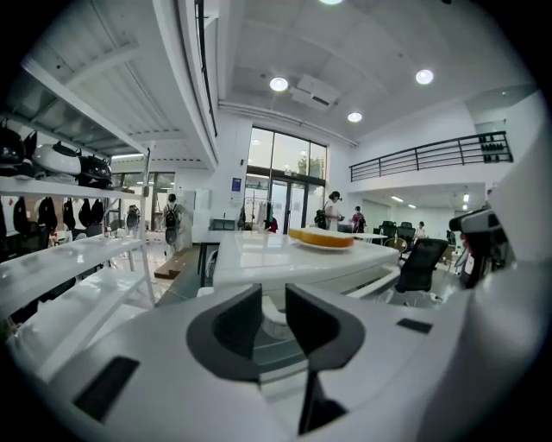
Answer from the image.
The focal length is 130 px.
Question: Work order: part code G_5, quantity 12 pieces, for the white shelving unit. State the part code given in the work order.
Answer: Part code G_5

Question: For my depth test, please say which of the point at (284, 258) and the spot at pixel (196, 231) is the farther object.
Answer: The spot at pixel (196, 231).

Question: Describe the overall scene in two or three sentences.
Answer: This is a bright, high-ceilinged indoor space with white walls, round ceiling lights and tall glass doors at the back. Metal shelving stands on the left, a white table is in the middle, and a balcony with a black railing is on the right. Several people are in the background.

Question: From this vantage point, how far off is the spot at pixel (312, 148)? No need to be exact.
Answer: 17 ft.

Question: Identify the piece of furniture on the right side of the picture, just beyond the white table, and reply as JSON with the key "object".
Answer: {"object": "black office chair"}

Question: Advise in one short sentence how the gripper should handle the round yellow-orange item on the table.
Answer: Grip it gently by its sides and keep it level while lifting.

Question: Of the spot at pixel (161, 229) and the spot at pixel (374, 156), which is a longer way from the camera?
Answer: The spot at pixel (374, 156).

